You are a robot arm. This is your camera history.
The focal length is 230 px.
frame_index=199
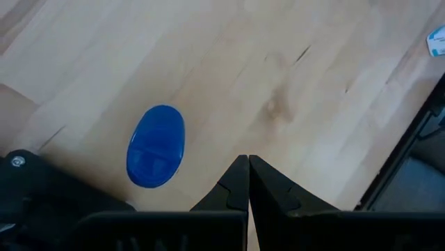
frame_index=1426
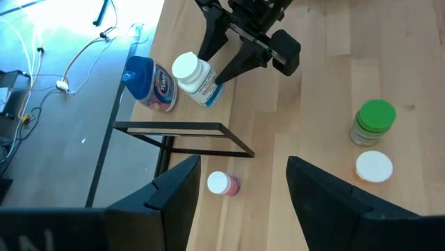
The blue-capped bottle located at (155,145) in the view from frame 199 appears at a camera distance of 18.7 centimeters.
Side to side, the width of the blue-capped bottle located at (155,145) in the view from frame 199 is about 4.5 centimeters.
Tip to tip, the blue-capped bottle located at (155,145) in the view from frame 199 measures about 7.4 centimeters.
